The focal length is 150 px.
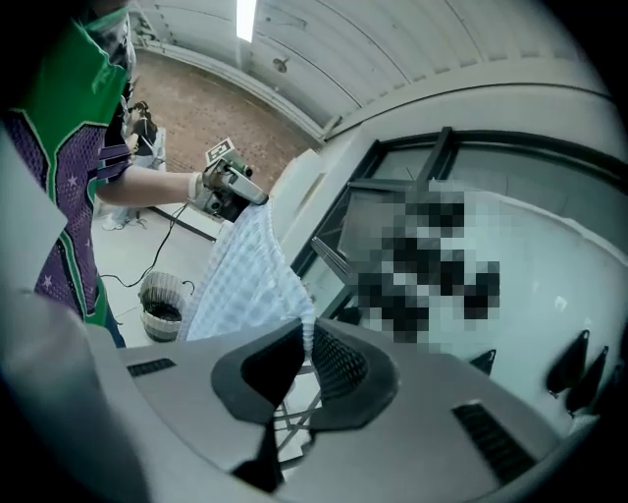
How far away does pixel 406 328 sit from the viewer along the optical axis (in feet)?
2.15

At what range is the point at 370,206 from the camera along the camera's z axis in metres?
1.45

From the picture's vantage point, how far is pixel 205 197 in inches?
9.96

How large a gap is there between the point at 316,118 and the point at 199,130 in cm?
203.0

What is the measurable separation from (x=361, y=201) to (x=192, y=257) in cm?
236.7

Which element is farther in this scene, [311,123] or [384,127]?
[311,123]

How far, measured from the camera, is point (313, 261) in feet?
6.34

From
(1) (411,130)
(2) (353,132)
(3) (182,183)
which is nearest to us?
(3) (182,183)

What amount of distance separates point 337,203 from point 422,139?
3.803ft

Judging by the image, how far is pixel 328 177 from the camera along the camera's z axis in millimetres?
1603

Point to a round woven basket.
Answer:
(161, 304)

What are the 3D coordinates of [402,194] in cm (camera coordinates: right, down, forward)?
(73.3, -41.9, 103.8)

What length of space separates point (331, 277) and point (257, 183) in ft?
6.56

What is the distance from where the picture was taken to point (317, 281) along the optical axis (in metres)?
1.76

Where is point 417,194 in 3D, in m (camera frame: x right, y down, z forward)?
(0.729, -0.360, 0.858)

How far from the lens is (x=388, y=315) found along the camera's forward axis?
0.76 meters

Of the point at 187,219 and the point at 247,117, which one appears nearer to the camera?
the point at 247,117

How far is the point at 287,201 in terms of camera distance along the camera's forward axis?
158.2 centimetres
